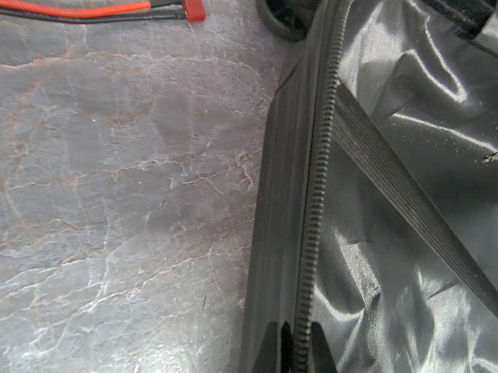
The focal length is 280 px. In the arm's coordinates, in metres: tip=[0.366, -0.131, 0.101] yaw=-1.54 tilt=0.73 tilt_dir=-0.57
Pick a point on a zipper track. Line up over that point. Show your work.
Zipper track: at (301, 359)
Spot straight below the gripper: (225, 286)
Offset right in the image ≈ -0.008 m (as if seen from straight overhead; perspective puts the point's pixel right of the landing spot)
Offset up in the image ≈ 0.005 m (as if seen from straight overhead; perspective puts the point's pixel below the landing spot)
Image right, in the arm's axes = (cos(yaw), sin(yaw)) = (cos(-1.54), sin(-1.54)) = (0.031, -1.000)
Image up, in the arm's axes = (-sin(yaw), cos(yaw)) = (1.000, 0.031)
Move = offset right * image right + offset up * image up = -0.008 * (0.031, -1.000) + 0.005 * (1.000, 0.031) = (0.005, 0.008) m
New position = tip + move = (0.366, -0.131) + (0.005, 0.008) = (0.371, -0.123) m
Length of the move = sqrt(0.005^2 + 0.008^2) = 0.009 m
Lined up already (within 0.02 m)? 0.009 < 0.02, so yes
